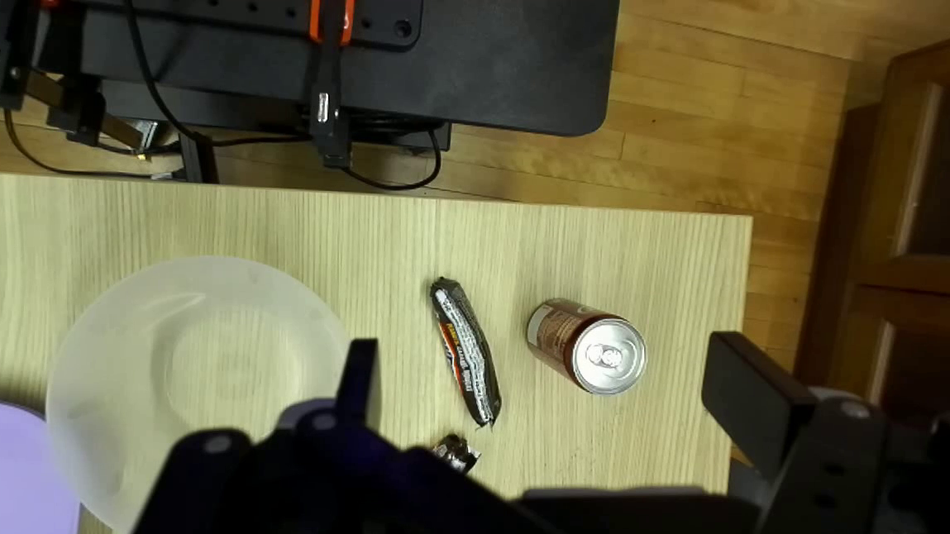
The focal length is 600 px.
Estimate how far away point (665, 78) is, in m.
1.243
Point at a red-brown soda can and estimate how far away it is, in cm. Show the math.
Location: (584, 340)
Edges: (565, 374), (608, 313)
Size in the image = sqrt((608 - 565)^2 + (374 - 313)^2) = 75 px
Physical size ≈ 5.1 cm
Depth = focal length * physical size / size in the image = 600 * 5.1 / 75 = 40.8 cm
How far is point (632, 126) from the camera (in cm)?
124.5
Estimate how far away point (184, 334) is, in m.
0.467
